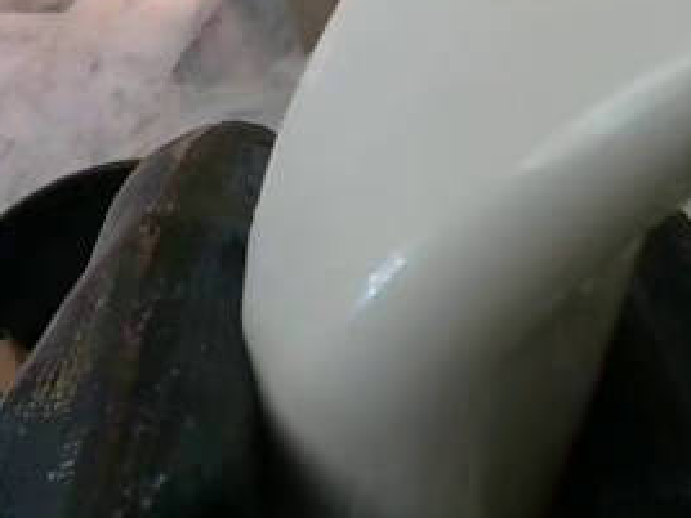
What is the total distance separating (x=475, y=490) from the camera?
6.3cm

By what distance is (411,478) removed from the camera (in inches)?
2.42

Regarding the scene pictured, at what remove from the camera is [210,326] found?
64mm

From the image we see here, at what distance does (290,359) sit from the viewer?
0.198 feet

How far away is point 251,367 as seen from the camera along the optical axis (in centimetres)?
6.4

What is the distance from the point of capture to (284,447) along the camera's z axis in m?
0.063

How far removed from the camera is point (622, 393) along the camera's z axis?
0.066m
